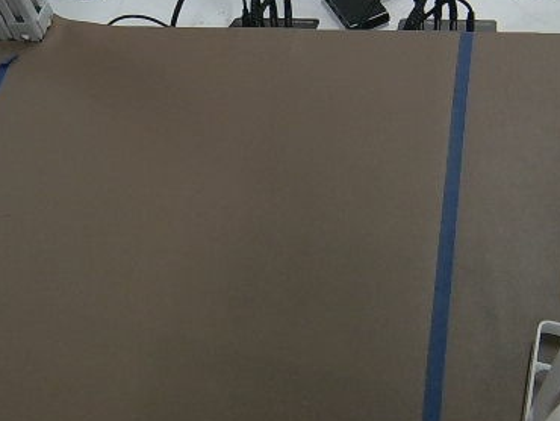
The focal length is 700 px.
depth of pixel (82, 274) About 0.487 metres
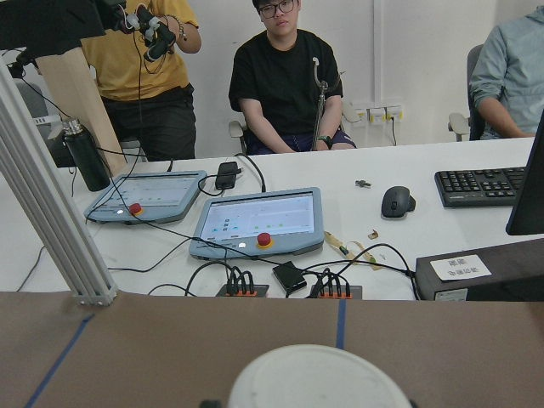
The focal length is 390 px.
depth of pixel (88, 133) About 1.172 metres
